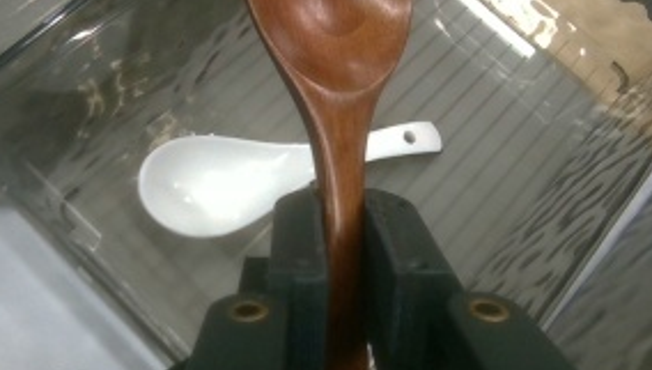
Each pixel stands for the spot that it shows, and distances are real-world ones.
<question>Tell me the distance between the spot at 386,272 and the spot at 1,166. A rough figure will do.</question>
<answer>5 in</answer>
<question>Distance from the spot at 12,178 to the spot at 508,256? A rough figure will do.</question>
<answer>7 in</answer>
<question>In this picture, how far from the camera is the spot at 253,355? A rough figure will do.</question>
<answer>2 in</answer>
<question>Which is closer to where the photo was taken from, the spot at 570,10 or the spot at 1,166?</question>
<answer>the spot at 1,166</answer>
